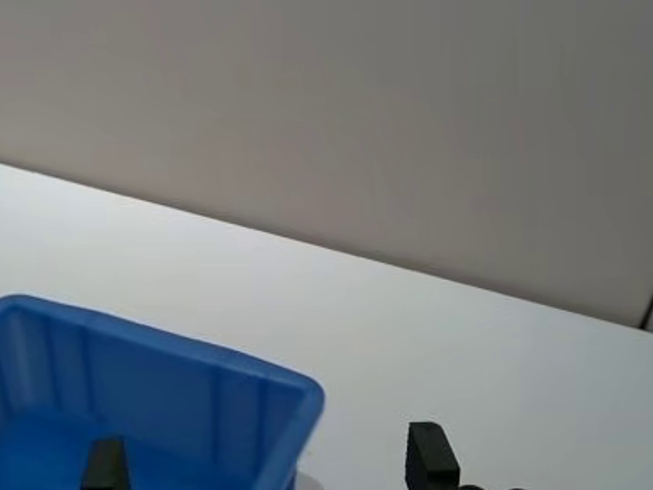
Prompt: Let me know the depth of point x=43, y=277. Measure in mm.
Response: ~470 millimetres

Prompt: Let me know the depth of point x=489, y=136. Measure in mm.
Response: ~477 millimetres

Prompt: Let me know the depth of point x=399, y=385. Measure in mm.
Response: ~410 millimetres

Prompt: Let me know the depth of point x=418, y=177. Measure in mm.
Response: ~506 millimetres

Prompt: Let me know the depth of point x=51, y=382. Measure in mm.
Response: ~340 millimetres

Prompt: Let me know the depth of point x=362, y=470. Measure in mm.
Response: ~351 millimetres

